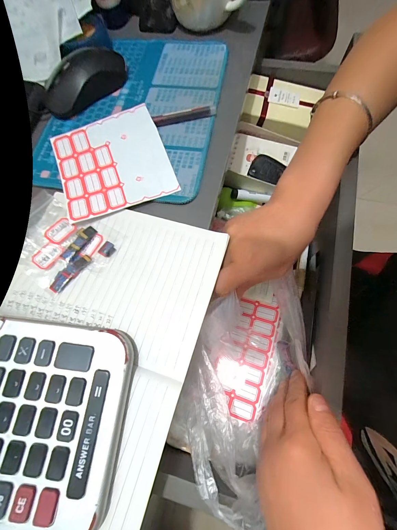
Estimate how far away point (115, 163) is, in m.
0.247
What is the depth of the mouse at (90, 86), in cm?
29.1
